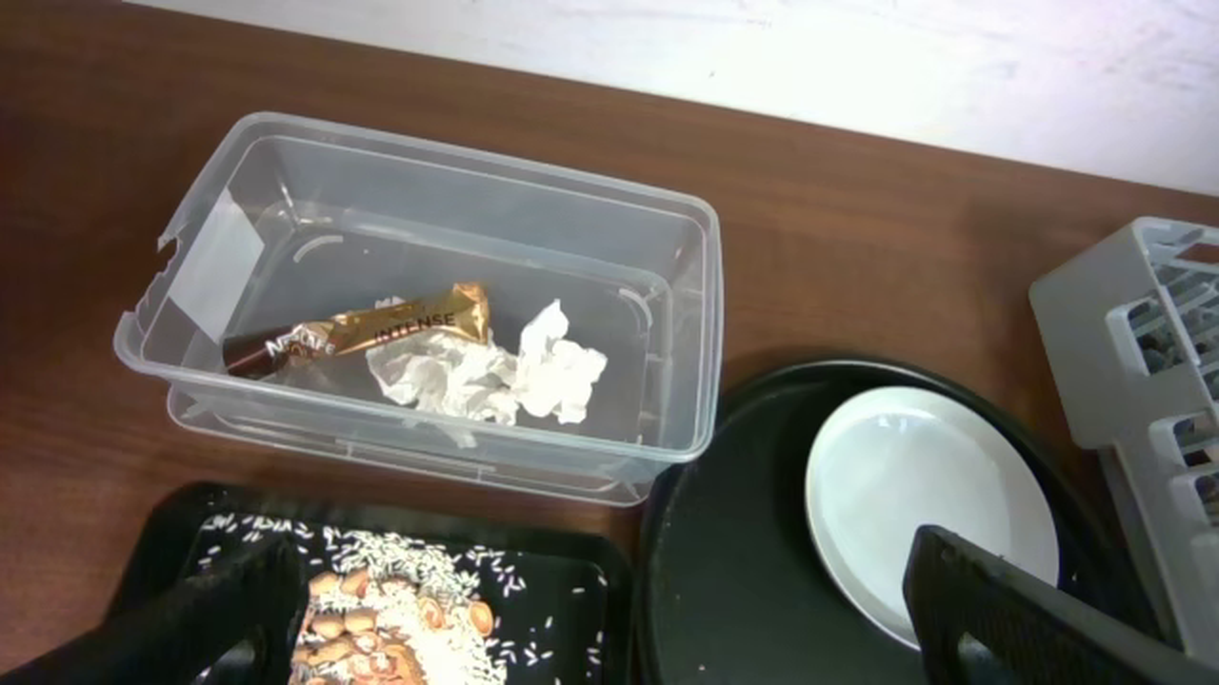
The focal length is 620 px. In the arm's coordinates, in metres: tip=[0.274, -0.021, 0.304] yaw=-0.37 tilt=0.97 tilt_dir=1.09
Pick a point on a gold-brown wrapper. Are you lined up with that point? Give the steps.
Gold-brown wrapper: at (454, 313)
Spot straight below the gripper: (521, 652)
Offset right in the picture ≈ -0.061 m
Offset up in the picture ≈ 0.197 m
Picture right, in the arm's axes = (cos(yaw), sin(yaw)) = (cos(-0.37), sin(-0.37)) = (0.932, -0.362)
Picture up, in the arm's axes = (-sin(yaw), cos(yaw)) = (0.362, 0.932)
Move = offset right × picture right + offset up × picture up = -0.061 × (0.932, -0.362) + 0.197 × (0.362, 0.932) = (0.014, 0.206) m
New position = tip + move = (0.274, -0.021) + (0.014, 0.206) = (0.288, 0.185) m
Distance to move = √(0.014² + 0.206²) = 0.206 m
Lined up (within 0.02 m)? 0.206 ≥ 0.02, so no
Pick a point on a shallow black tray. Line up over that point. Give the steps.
Shallow black tray: at (747, 617)
Spot straight below the gripper: (521, 652)
Offset right in the picture ≈ 0.144 m
Offset up in the picture ≈ 0.022 m
Picture right, in the arm's axes = (cos(yaw), sin(yaw)) = (cos(-0.37), sin(-0.37)) = (0.932, -0.362)
Picture up, in the arm's axes = (-sin(yaw), cos(yaw)) = (0.362, 0.932)
Move = offset right × picture right + offset up × picture up = 0.144 × (0.932, -0.362) + 0.022 × (0.362, 0.932) = (0.142, -0.032) m
New position = tip + move = (0.274, -0.021) + (0.142, -0.032) = (0.416, -0.053) m
Distance to move = √(0.142² + (-0.032)²) = 0.146 m
Lined up before moving (within 0.02 m)? 0.146 ≥ 0.02, so no
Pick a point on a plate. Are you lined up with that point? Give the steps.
Plate: at (917, 465)
Spot straight below the gripper: (521, 652)
Offset right in the picture ≈ 0.287 m
Offset up in the picture ≈ 0.129 m
Picture right, in the arm's axes = (cos(yaw), sin(yaw)) = (cos(-0.37), sin(-0.37)) = (0.932, -0.362)
Picture up, in the arm's axes = (-sin(yaw), cos(yaw)) = (0.362, 0.932)
Move = offset right × picture right + offset up × picture up = 0.287 × (0.932, -0.362) + 0.129 × (0.362, 0.932) = (0.314, 0.016) m
New position = tip + move = (0.274, -0.021) + (0.314, 0.016) = (0.588, -0.005) m
Distance to move = √(0.314² + 0.016²) = 0.314 m
Lined up (within 0.02 m)? 0.314 ≥ 0.02, so no
